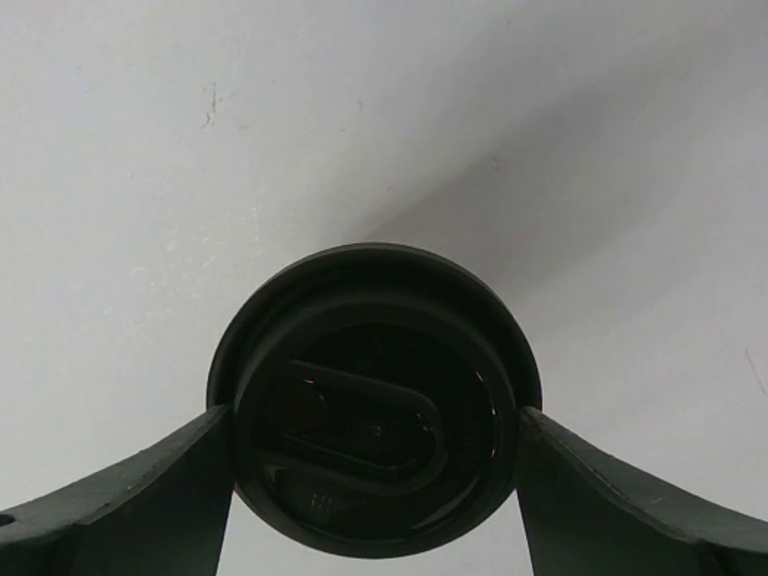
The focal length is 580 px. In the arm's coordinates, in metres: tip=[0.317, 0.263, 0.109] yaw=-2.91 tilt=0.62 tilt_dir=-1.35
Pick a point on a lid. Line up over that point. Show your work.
Lid: pixel (373, 438)
Going straight down, the gripper lands at: (374, 417)
Error right in the picture ~ -0.001 m
Error up in the picture ~ -0.005 m
Picture right, in the arm's axes = (cos(yaw), sin(yaw)) = (cos(-2.91), sin(-2.91)) = (-0.973, -0.230)
Picture up, in the arm's axes = (-sin(yaw), cos(yaw)) = (0.230, -0.973)
Move = error right * picture right + error up * picture up = -0.001 * (-0.973, -0.230) + (-0.005) * (0.230, -0.973) = (0.000, 0.005) m
Goal = tip + move = (0.317, 0.263) + (0.000, 0.005) = (0.317, 0.268) m
Distance to move = sqrt(0.000**2 + 0.005**2) = 0.005 m
Lined up before the move (within 0.02 m)? 0.005 < 0.02, so yes
